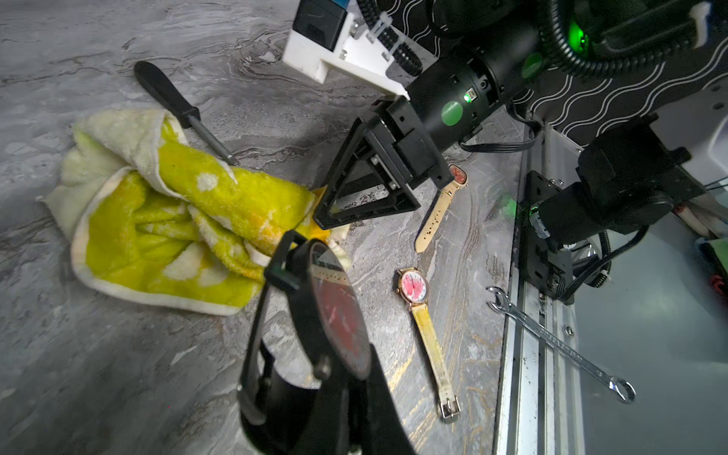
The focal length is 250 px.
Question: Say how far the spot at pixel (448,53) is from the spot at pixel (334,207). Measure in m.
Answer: 0.142

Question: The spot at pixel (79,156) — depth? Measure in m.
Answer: 0.198

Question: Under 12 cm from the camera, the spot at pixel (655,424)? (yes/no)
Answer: no

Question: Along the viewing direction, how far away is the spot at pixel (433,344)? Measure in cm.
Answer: 22.6

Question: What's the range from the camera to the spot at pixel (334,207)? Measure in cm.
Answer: 21.5

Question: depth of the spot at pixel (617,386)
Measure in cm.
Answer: 27.0

